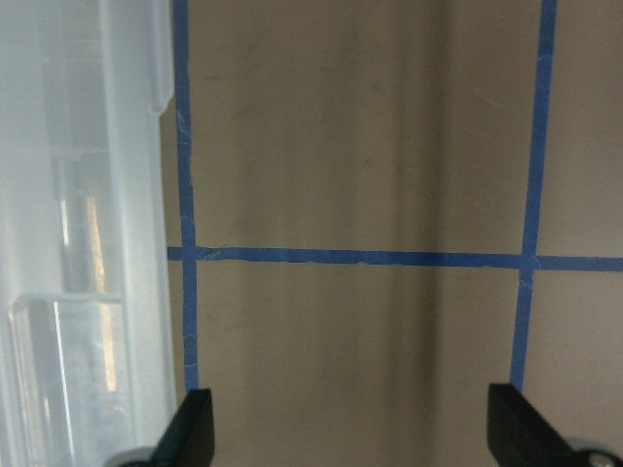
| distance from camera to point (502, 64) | 11.4 inches |
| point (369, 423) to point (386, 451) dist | 1.1 inches |
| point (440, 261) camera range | 12.3 inches |
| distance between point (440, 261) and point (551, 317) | 3.5 inches |
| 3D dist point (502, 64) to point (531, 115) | 1.5 inches |
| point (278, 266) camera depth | 12.4 inches |
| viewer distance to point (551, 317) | 12.5 inches |
